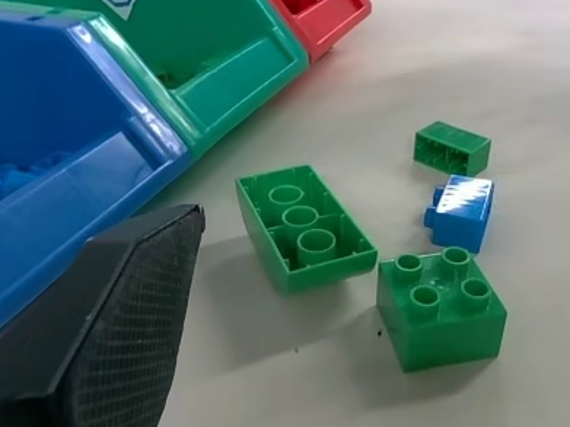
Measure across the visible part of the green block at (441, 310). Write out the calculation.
True size ≈ 3.6 cm
Edge pixels: (432, 256), (451, 364)
Apparent size = √((451 − 432)² + (364 − 256)²) = 110 px
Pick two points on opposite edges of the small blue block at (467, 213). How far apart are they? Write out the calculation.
True size ≈ 2.3 cm
Edge pixels: (431, 205), (489, 218)
Apparent size = √((489 − 431)² + (218 − 205)²) = 59 px
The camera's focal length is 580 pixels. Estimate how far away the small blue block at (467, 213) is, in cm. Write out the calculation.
Depth = focal length × true size / apparent size = 580 × 2.3 / 59 = 22.6 cm
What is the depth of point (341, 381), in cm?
17.3
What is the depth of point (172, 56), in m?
0.353
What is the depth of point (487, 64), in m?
0.397
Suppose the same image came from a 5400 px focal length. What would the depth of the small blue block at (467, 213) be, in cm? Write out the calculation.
Depth = focal length × true size / apparent size = 5400 × 2.3 / 59 = 210.5 cm
